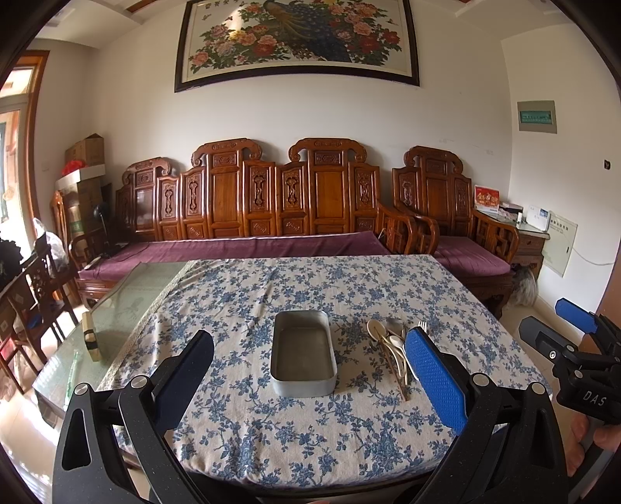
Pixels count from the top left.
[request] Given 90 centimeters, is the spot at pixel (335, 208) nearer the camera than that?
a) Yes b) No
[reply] b
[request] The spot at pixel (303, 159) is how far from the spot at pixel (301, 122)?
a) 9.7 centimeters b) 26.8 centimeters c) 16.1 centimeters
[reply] b
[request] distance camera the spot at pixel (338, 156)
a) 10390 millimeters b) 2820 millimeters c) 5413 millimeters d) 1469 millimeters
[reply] d
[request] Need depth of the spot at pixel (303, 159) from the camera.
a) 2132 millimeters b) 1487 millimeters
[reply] b
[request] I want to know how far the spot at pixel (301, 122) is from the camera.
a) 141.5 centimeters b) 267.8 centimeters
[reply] a
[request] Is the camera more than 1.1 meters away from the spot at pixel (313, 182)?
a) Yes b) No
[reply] a
